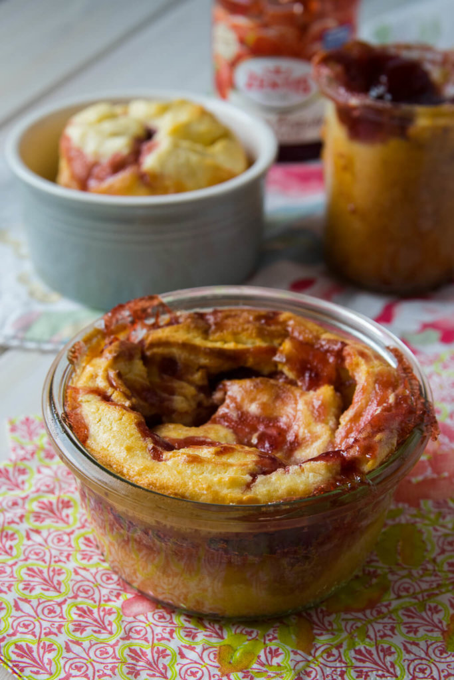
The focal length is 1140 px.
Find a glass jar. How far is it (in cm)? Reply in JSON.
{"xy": [236, 534], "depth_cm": 29.1}
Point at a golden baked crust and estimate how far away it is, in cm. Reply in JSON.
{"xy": [236, 402], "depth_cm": 33.1}
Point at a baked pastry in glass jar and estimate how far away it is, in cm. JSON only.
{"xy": [237, 445], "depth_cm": 31.0}
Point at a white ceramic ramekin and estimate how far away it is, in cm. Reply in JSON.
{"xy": [138, 225], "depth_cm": 42.7}
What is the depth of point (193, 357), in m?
0.342
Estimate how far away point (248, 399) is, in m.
0.331
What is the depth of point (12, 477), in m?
0.362
